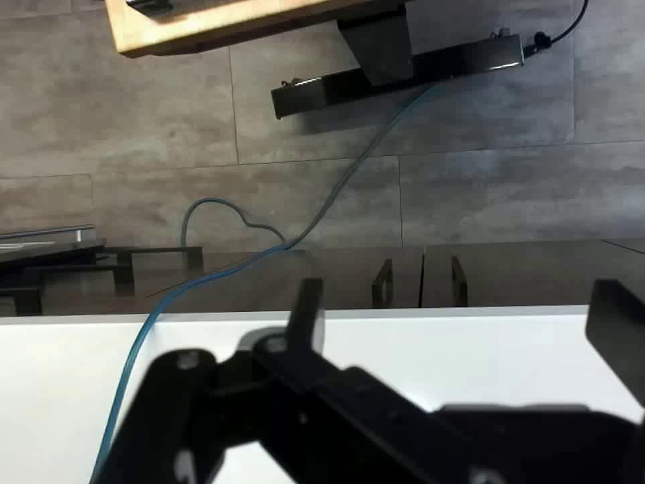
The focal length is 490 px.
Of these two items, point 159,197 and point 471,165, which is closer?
point 471,165

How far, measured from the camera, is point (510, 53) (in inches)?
44.67

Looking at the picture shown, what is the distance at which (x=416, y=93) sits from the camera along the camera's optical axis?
4.206 ft

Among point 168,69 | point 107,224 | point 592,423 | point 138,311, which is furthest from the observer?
point 107,224

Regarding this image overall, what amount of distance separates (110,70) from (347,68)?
0.70 meters

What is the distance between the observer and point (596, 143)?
1192 millimetres

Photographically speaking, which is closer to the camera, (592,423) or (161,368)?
(592,423)

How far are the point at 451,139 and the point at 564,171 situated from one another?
0.30 m

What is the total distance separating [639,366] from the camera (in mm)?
125

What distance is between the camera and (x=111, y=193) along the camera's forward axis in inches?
60.04

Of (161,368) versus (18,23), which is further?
(18,23)

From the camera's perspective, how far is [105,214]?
1.54 metres

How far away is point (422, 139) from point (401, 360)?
2.943ft

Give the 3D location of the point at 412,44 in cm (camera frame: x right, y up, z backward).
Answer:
(23.4, 50.9, -125.8)

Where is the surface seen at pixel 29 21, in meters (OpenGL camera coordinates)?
(-0.851, 0.644, -1.522)

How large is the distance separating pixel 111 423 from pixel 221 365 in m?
0.48

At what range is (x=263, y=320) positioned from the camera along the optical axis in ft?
1.76

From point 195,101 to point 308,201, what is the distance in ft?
1.40

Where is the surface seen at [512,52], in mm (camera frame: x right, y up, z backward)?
(449, 447, -1133)

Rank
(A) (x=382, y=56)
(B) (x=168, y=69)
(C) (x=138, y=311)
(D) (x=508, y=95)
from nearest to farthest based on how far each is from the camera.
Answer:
(C) (x=138, y=311) → (A) (x=382, y=56) → (D) (x=508, y=95) → (B) (x=168, y=69)

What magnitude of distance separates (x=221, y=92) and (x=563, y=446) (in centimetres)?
144.1

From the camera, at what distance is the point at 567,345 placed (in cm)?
47.1

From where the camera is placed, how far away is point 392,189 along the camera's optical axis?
1.33m
